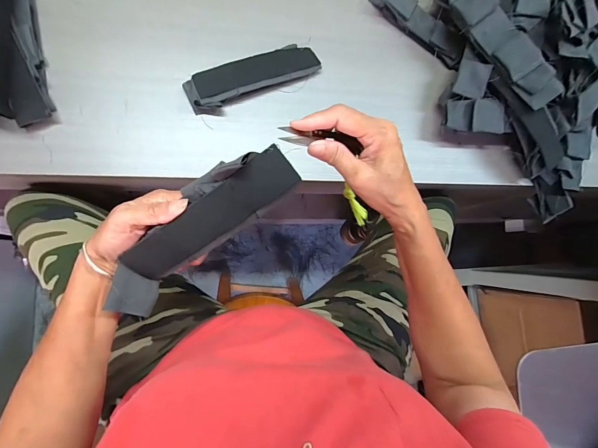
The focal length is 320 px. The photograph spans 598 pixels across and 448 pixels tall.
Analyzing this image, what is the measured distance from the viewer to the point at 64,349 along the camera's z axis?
29.4cm

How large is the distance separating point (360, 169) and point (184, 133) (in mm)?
286

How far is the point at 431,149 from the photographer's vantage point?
508 millimetres

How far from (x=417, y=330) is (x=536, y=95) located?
0.366 meters

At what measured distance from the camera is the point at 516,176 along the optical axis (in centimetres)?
52.4

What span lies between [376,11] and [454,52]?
141 millimetres

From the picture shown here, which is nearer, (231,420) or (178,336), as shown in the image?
(231,420)

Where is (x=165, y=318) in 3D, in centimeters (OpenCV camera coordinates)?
(-19.2, 13.6, 45.8)

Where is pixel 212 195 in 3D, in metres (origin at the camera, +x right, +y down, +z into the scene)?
(-0.075, -0.025, 0.275)

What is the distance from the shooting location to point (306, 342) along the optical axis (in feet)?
1.138

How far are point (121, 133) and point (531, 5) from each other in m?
0.602

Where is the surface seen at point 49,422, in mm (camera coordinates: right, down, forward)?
(-217, 173, 277)

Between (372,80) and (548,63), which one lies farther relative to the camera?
(372,80)

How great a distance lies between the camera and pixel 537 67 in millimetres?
432

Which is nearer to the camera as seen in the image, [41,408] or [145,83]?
[41,408]

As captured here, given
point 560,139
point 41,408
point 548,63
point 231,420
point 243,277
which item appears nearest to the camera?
point 231,420

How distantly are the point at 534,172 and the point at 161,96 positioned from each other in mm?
573

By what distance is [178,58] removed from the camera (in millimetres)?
472

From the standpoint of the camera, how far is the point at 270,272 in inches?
45.95

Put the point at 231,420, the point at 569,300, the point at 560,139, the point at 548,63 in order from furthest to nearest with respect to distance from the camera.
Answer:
the point at 569,300, the point at 560,139, the point at 548,63, the point at 231,420

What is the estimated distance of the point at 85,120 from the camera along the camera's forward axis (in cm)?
42.9

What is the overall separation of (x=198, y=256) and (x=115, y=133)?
0.828 ft

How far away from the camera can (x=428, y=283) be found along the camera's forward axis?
315mm
